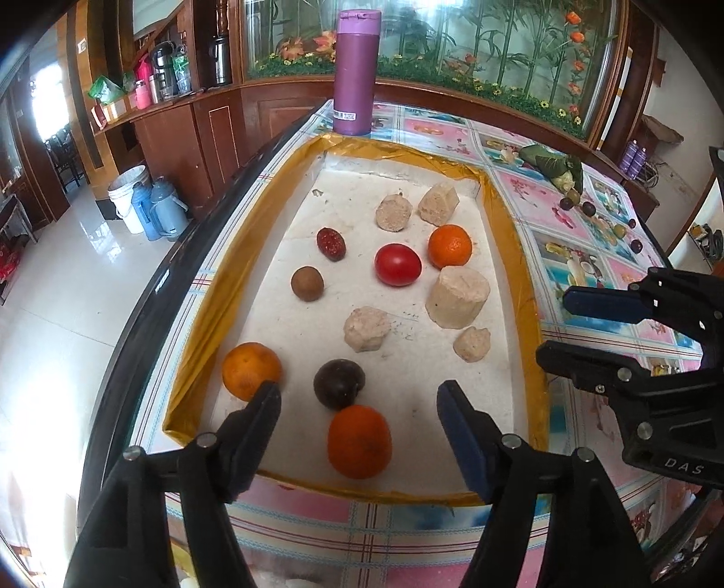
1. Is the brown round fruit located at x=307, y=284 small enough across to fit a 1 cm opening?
no
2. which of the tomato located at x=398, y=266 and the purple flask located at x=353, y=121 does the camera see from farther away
the purple flask
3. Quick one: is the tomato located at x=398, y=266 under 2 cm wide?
no
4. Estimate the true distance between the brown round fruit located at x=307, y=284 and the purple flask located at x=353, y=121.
33.0 cm
